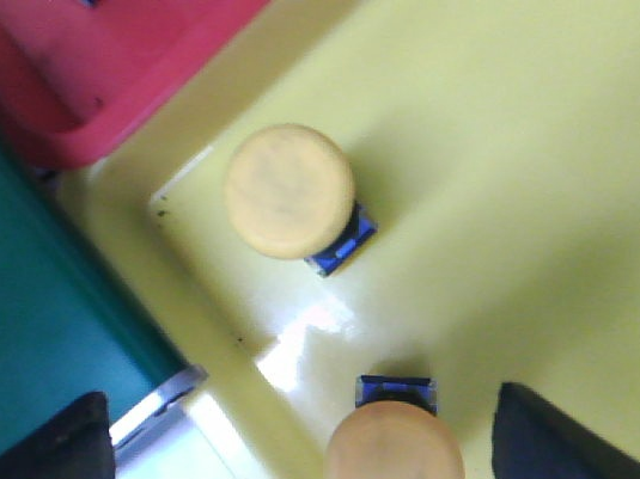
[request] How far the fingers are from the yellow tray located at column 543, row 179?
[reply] about 0.158 metres
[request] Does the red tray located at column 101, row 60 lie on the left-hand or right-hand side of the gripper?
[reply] left
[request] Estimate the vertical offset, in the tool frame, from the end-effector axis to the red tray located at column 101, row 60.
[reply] up 0.067 metres
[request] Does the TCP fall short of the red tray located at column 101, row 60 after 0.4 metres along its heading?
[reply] no
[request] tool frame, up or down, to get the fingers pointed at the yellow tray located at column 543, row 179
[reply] up
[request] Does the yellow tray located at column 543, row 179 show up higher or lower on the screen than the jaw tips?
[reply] higher
